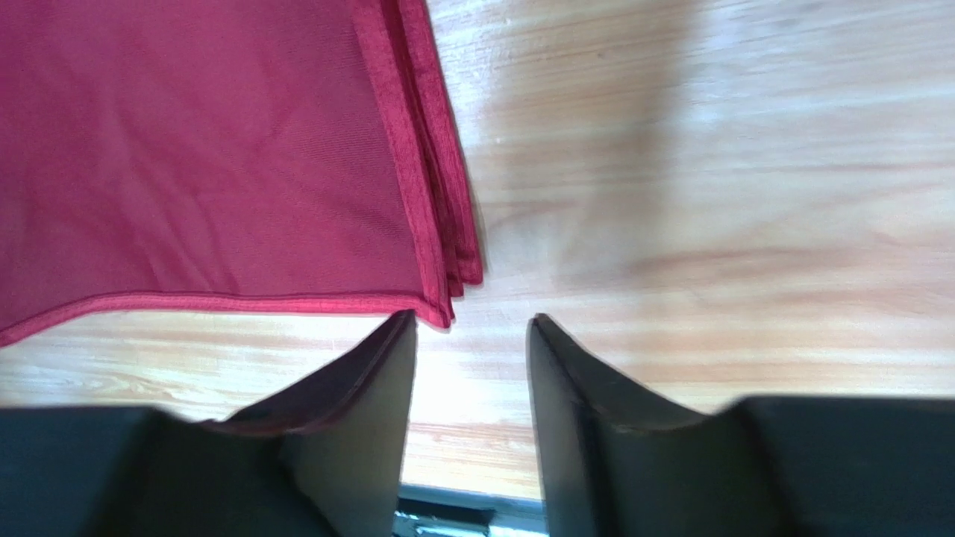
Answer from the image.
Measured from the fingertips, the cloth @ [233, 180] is 4 inches away.
